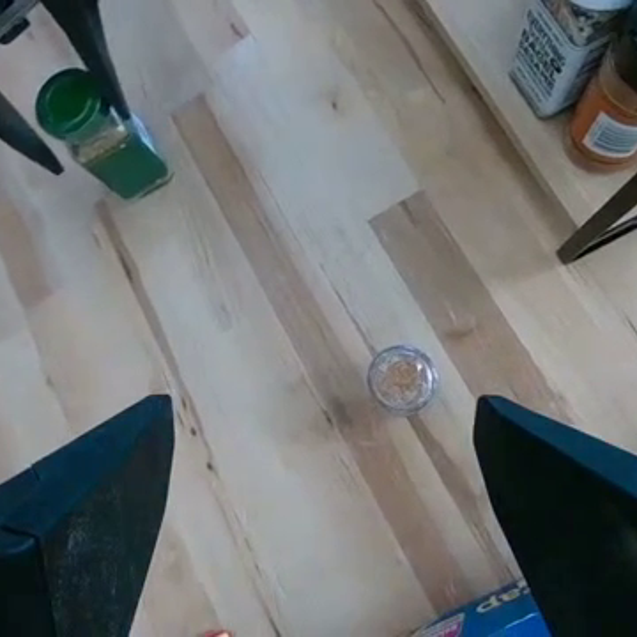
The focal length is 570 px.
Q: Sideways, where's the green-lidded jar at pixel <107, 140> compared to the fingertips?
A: 11.8 centimeters left.
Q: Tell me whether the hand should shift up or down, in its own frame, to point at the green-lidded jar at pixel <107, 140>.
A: It's up.
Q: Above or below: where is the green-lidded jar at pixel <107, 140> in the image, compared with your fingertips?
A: In the image, the green-lidded jar at pixel <107, 140> is above the fingertips.
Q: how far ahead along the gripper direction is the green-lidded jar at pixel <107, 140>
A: Around 28.8 centimeters to go.
